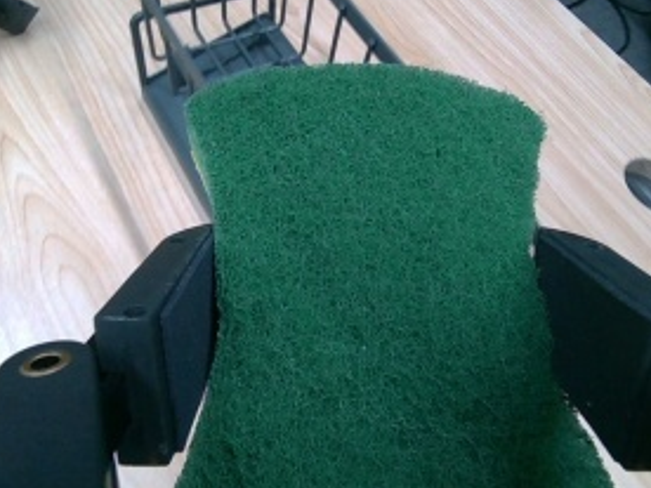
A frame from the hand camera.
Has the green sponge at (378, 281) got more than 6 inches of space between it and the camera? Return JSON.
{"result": false}
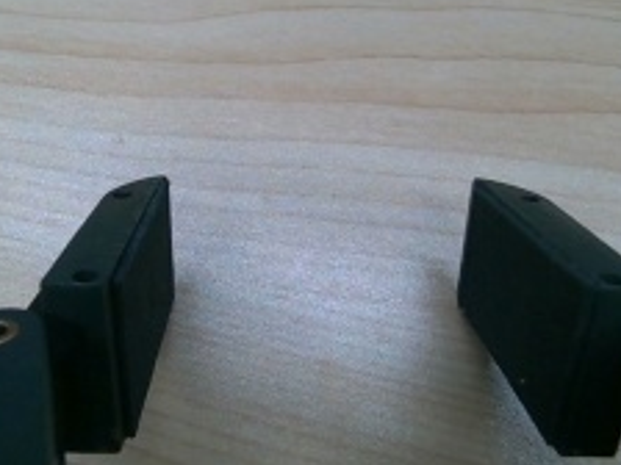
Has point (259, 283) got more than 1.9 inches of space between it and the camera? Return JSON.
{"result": true}
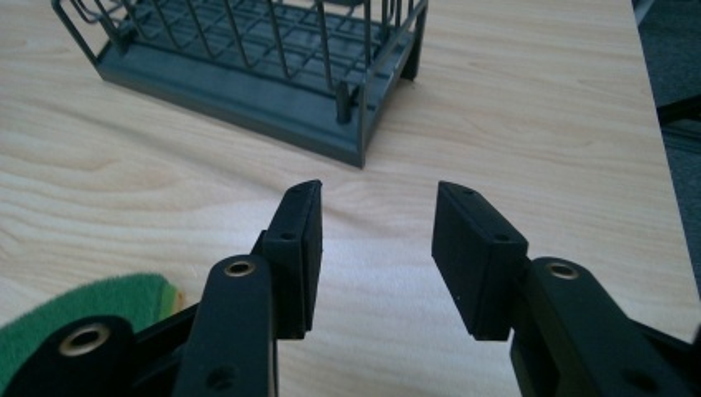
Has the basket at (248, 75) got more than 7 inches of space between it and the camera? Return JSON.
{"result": true}
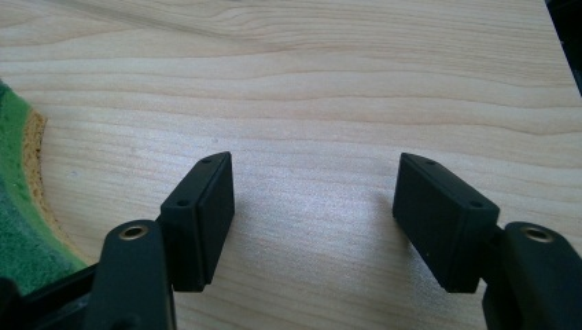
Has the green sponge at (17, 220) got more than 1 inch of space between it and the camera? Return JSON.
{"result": true}
